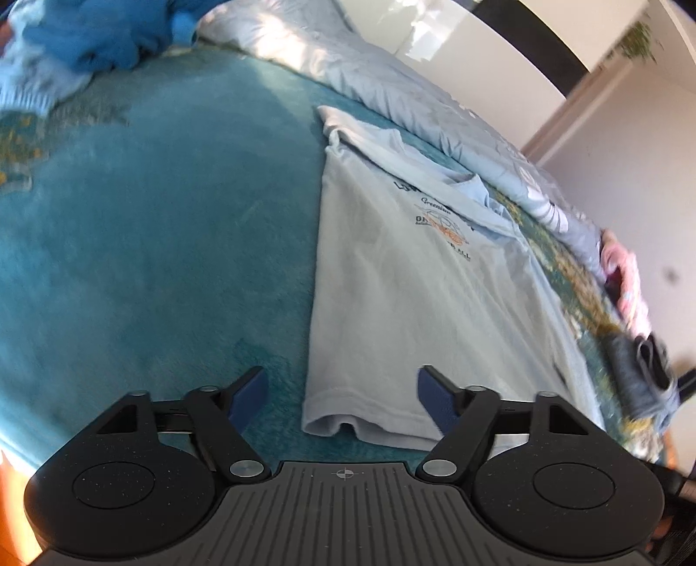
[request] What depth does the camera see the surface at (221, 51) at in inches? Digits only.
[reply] 17.8
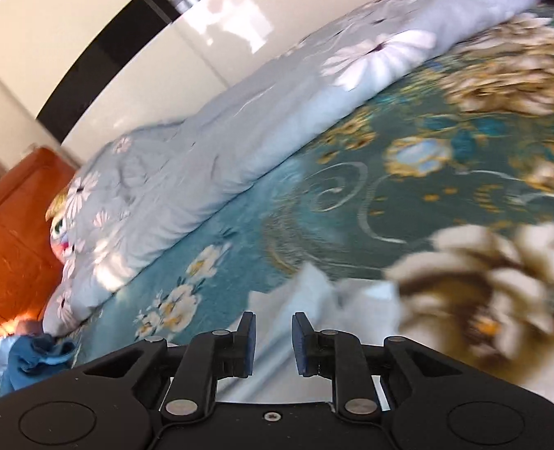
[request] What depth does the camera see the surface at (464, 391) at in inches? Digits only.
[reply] 2.1
